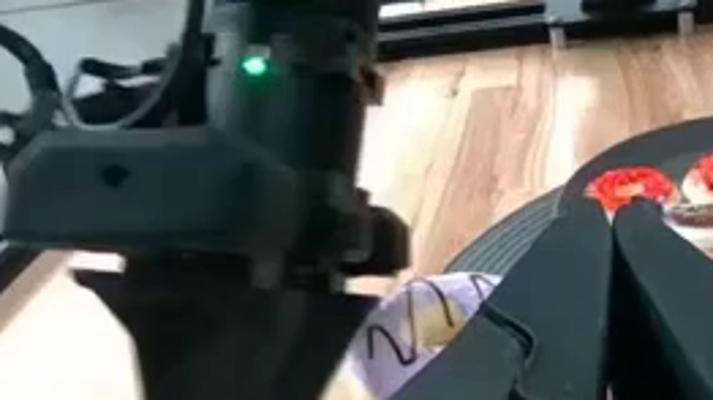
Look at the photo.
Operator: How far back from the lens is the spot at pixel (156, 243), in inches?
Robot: 8.7 in
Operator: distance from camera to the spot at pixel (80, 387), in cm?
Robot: 44.3 cm
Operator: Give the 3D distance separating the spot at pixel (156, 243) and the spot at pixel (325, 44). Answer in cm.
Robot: 9.3 cm
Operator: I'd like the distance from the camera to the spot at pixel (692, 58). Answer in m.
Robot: 0.625 m
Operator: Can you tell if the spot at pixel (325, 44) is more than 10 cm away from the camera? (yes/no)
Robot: yes
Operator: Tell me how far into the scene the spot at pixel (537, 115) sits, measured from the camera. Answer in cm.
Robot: 59.7 cm
